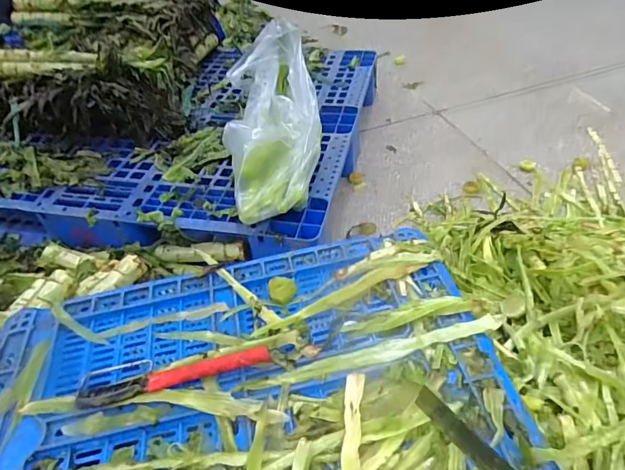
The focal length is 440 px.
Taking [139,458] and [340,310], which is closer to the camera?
[139,458]

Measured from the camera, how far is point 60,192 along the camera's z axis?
114.1 cm

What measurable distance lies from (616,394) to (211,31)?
161.2cm

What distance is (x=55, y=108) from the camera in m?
1.203

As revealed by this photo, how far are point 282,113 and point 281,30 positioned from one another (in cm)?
29.7

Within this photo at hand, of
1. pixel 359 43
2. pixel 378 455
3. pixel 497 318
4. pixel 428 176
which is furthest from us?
pixel 359 43

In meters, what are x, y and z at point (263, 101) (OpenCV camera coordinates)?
(-0.127, -0.345, 1.144)

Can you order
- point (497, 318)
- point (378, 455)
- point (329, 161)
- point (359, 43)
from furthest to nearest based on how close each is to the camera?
point (359, 43) → point (329, 161) → point (497, 318) → point (378, 455)

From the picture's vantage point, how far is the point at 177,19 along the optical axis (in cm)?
141.4

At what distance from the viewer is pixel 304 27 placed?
7.572ft

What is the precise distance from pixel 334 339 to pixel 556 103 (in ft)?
4.572

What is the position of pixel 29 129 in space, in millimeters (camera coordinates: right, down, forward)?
(-847, -314, 1321)

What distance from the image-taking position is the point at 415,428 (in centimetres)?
43.9

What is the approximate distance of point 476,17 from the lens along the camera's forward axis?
2.198 metres

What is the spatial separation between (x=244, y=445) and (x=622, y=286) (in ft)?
1.915

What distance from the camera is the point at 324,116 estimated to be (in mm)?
1318

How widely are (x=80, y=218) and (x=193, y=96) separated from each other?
0.616 metres

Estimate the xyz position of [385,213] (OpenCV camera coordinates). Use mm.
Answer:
(198, -58, 1199)

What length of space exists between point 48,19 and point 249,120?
970mm

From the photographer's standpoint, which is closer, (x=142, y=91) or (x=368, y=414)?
(x=368, y=414)

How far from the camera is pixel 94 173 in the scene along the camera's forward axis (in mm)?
1191

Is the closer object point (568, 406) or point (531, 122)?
point (568, 406)

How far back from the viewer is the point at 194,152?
1198 mm
